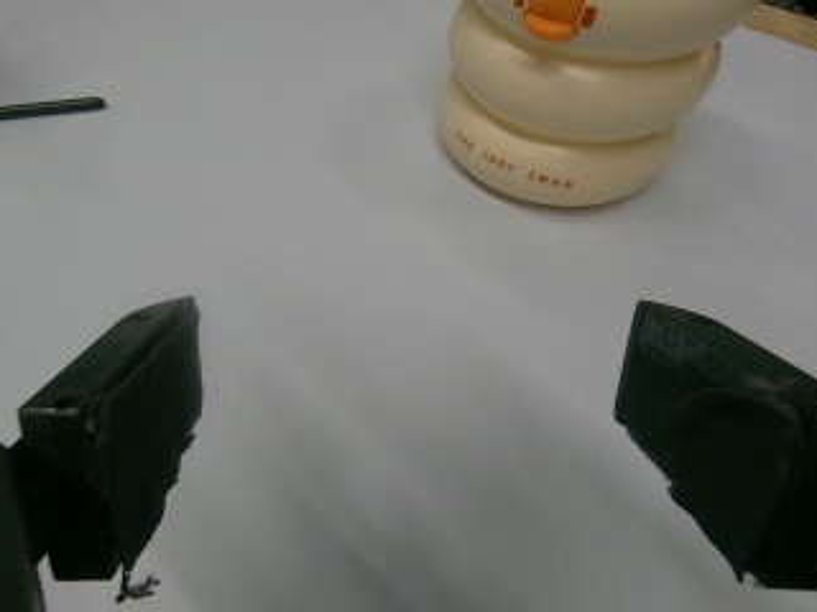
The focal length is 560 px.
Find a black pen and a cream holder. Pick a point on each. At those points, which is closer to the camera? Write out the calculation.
Black pen: pixel (42, 108), depth ≈ 27.5 cm
Cream holder: pixel (560, 118), depth ≈ 19.9 cm
Depths: 19.9 < 27.5
Answer: cream holder
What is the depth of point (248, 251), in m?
0.222
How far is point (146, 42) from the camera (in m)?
0.319
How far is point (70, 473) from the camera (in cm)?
6.4
